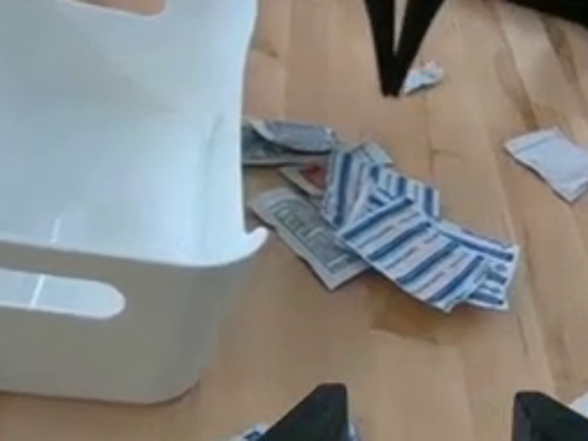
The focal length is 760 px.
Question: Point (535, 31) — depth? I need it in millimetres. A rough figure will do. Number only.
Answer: 639

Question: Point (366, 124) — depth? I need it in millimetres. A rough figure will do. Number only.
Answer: 454

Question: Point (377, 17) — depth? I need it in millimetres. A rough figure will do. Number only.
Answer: 377

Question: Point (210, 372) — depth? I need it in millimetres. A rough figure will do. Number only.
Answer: 290

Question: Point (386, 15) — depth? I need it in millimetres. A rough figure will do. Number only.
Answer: 376

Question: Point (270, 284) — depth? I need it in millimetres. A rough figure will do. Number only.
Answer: 334

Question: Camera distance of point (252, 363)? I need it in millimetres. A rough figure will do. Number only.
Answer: 299

